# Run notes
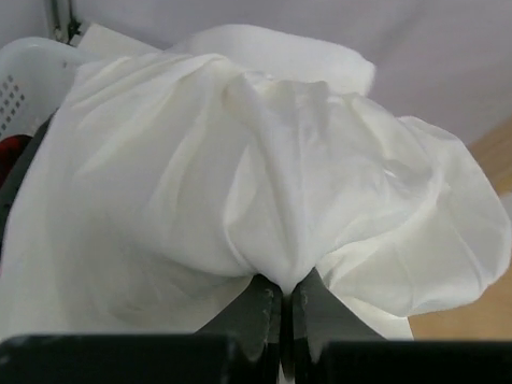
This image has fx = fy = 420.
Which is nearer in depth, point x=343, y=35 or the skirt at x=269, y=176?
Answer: the skirt at x=269, y=176
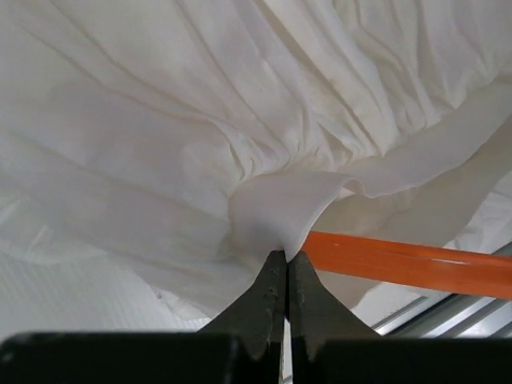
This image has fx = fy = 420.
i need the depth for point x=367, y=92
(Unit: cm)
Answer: 27.2 cm
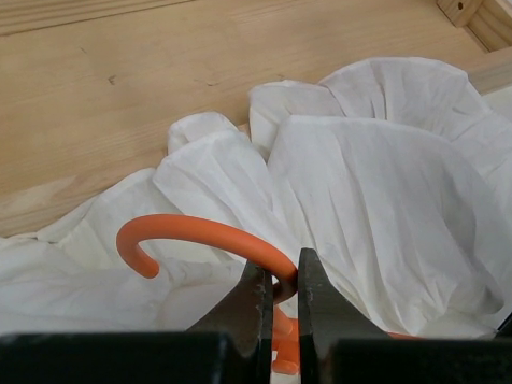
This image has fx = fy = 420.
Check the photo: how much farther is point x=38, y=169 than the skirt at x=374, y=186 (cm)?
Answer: 5.0 cm
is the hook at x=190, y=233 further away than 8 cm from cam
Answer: yes
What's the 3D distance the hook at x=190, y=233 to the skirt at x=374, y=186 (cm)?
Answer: 21.1 cm
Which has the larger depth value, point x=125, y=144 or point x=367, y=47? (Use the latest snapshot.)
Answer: point x=367, y=47
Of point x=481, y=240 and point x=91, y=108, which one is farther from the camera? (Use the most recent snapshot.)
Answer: point x=91, y=108
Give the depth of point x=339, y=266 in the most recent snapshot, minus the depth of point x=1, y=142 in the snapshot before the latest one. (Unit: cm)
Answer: 3.8 cm
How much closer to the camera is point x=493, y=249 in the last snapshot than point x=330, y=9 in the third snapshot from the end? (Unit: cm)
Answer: 23.1 cm
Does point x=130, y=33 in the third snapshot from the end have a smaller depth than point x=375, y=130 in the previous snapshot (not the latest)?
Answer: no
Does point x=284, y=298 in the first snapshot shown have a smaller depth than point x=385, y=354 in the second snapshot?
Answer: no
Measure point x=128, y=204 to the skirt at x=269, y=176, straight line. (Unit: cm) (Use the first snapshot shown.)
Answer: 4.6 cm
